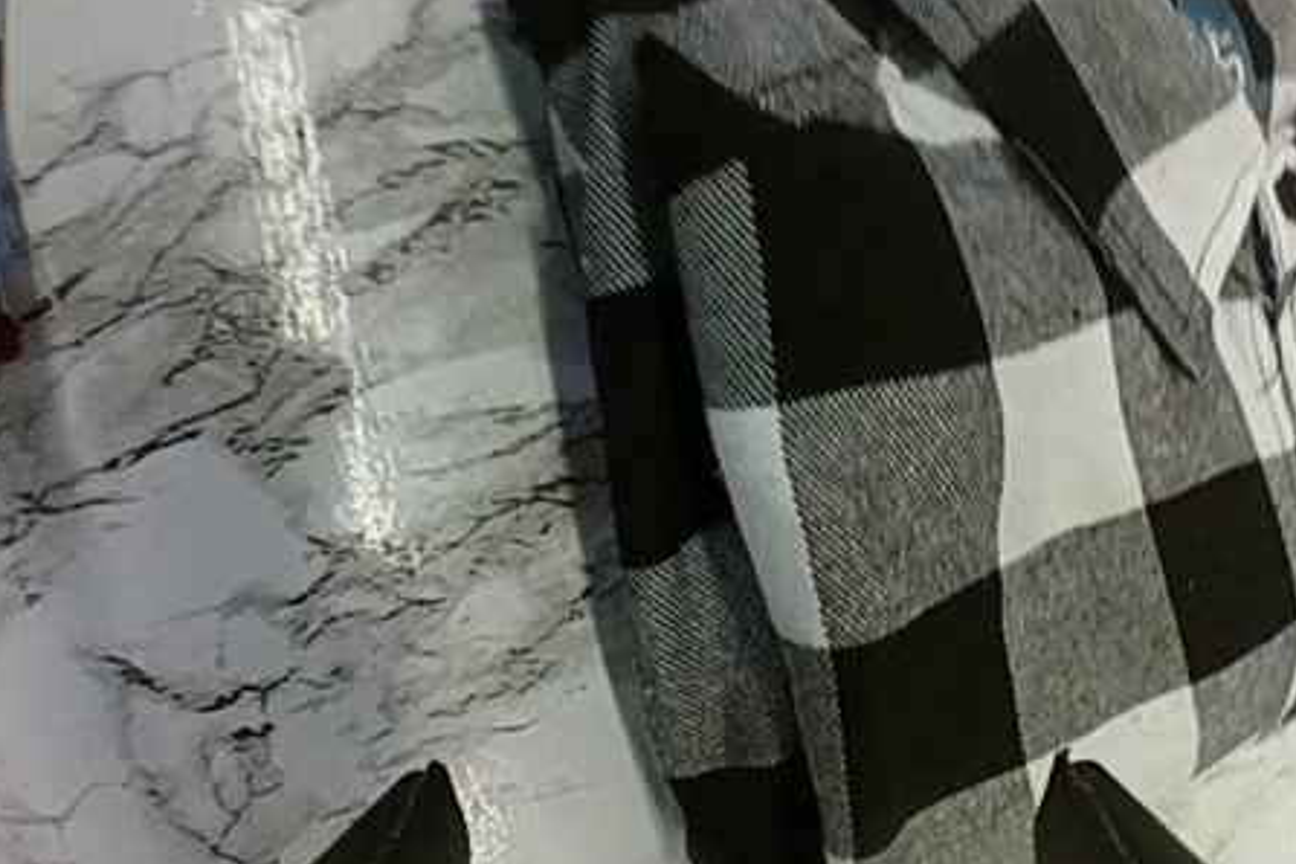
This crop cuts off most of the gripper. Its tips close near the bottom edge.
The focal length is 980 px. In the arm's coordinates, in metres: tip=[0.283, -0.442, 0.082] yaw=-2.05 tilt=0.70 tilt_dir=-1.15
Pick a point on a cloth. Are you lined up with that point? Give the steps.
Cloth: at (1030, 369)
Spot straight below the gripper: (561, 672)
Offset right in the picture: about 0.065 m
Offset up in the picture: about 0.049 m
Picture right, in the arm's axes = (cos(yaw), sin(yaw)) = (cos(-2.05), sin(-2.05)) = (-0.461, -0.887)
Picture up, in the arm's axes = (-sin(yaw), cos(yaw)) = (0.887, -0.461)
Move = offset right * picture right + offset up * picture up = 0.065 * (-0.461, -0.887) + 0.049 * (0.887, -0.461) = (0.013, -0.080) m
New position = tip + move = (0.283, -0.442) + (0.013, -0.080) = (0.296, -0.522) m
Distance to move = sqrt(0.013^2 + (-0.080)^2) = 0.081 m
Lined up (within 0.02 m)? 0.081 >= 0.02, so no
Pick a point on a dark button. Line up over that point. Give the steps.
Dark button: at (1294, 192)
Spot straight below the gripper: (561, 672)
Offset right in the picture: about 0.144 m
Offset up in the picture: about 0.086 m
Picture right, in the arm's axes = (cos(yaw), sin(yaw)) = (cos(-2.05), sin(-2.05)) = (-0.461, -0.887)
Picture up, in the arm's axes = (-sin(yaw), cos(yaw)) = (0.887, -0.461)
Move = offset right * picture right + offset up * picture up = 0.144 * (-0.461, -0.887) + 0.086 * (0.887, -0.461) = (0.010, -0.167) m
New position = tip + move = (0.283, -0.442) + (0.010, -0.167) = (0.293, -0.609) m
Distance to move = sqrt(0.010^2 + (-0.167)^2) = 0.167 m
Lined up before the move (within 0.02 m)? 0.167 >= 0.02, so no
